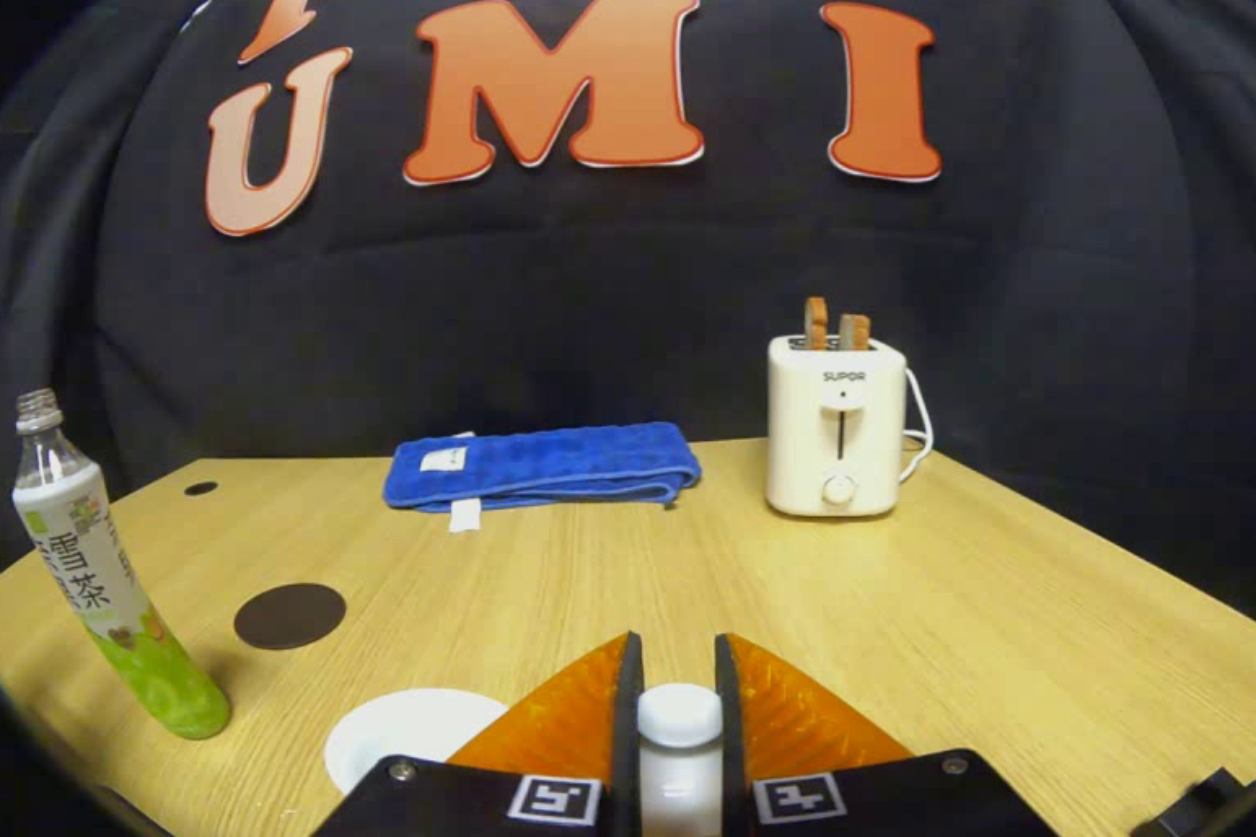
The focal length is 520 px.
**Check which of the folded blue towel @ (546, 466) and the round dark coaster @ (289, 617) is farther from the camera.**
folded blue towel

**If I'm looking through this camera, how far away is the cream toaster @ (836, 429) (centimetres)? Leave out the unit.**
44.1

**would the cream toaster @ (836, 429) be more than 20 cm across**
no

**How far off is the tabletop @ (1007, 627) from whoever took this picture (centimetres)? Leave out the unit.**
25.2

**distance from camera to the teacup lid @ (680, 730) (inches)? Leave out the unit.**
3.9

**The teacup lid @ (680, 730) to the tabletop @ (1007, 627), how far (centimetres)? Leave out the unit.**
27.3

